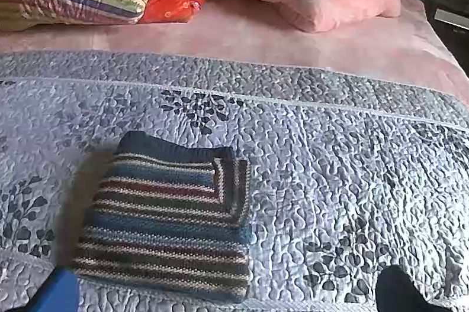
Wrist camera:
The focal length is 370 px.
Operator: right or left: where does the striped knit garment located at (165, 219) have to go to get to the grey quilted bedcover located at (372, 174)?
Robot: right
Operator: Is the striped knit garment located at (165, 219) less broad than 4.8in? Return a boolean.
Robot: false
